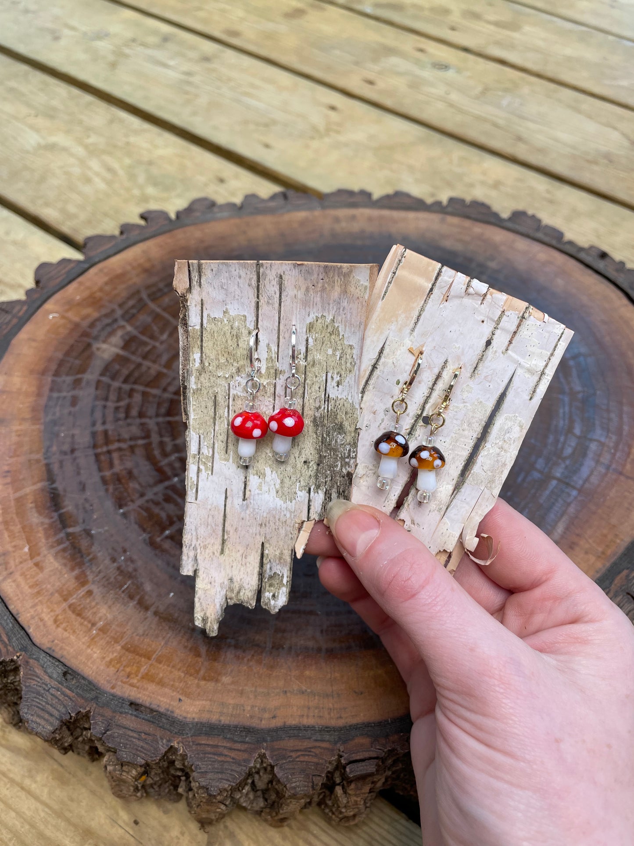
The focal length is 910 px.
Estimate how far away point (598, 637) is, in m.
0.213
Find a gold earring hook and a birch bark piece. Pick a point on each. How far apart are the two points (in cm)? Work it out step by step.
Gold earring hook: pixel (407, 384), depth ≈ 23.9 cm
Birch bark piece: pixel (215, 391), depth ≈ 23.9 cm
Difference in the image plane ≈ 5.0 cm
Depth difference = 23.9 - 23.9 = 0.0 cm
Distance = sqrt(difference in the image plane^2 + depth difference^2) = sqrt(5.0^2 + 0.0^2) = 5.0 cm
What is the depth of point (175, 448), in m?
0.272
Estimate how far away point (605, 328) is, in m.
0.299
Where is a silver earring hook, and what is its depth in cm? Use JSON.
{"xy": [253, 365], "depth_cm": 23.9}
